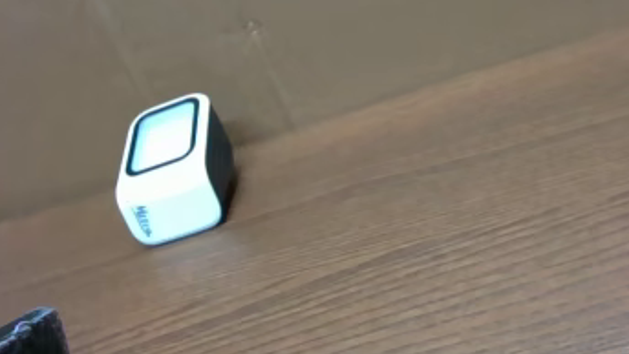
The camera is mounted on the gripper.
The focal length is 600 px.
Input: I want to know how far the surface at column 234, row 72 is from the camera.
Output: It's 65.2 centimetres away.
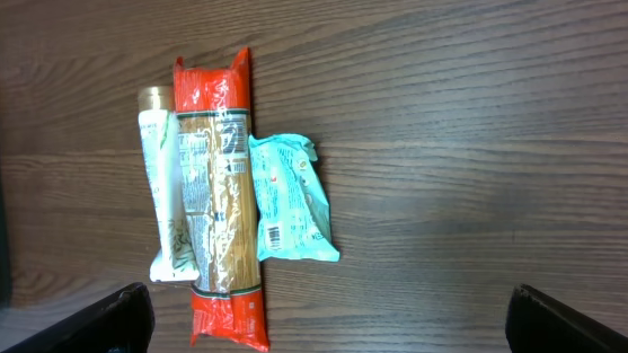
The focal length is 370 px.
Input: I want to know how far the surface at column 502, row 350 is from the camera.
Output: It's 31.8 centimetres away.
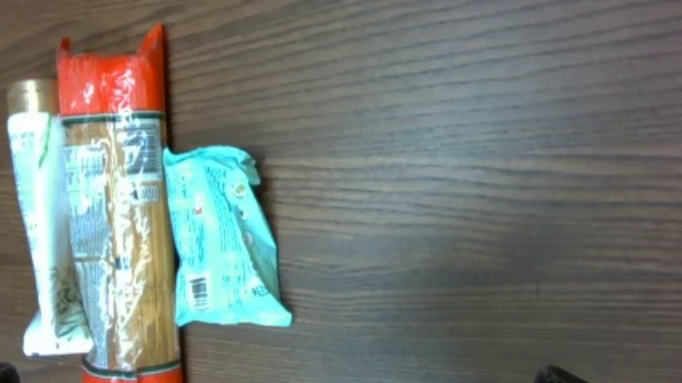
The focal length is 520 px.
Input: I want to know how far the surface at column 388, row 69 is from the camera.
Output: It's 35.5 centimetres away.
